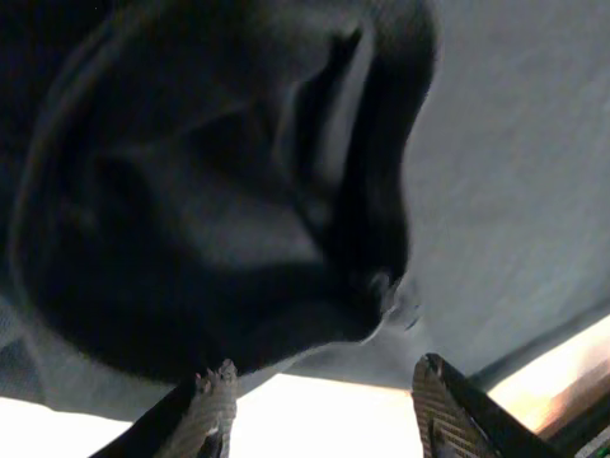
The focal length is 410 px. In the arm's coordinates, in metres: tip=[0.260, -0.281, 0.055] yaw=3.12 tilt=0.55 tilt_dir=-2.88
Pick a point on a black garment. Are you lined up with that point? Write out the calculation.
Black garment: pixel (209, 235)
Going straight down, the gripper lands at: (234, 278)
Offset right in the image ≈ -0.007 m
Offset up in the image ≈ 0.017 m
Image right, in the arm's axes = (cos(yaw), sin(yaw)) = (cos(3.12), sin(3.12)) = (-1.000, 0.022)
Image up, in the arm's axes = (-sin(yaw), cos(yaw)) = (-0.022, -1.000)
Move = offset right × image right + offset up × image up = -0.007 × (-1.000, 0.022) + 0.017 × (-0.022, -1.000) = (0.007, -0.017) m
New position = tip + move = (0.260, -0.281) + (0.007, -0.017) = (0.267, -0.298) m
Distance to move = √(0.007² + (-0.017)²) = 0.018 m
Lined up (within 0.02 m)? 0.018 < 0.02, so yes
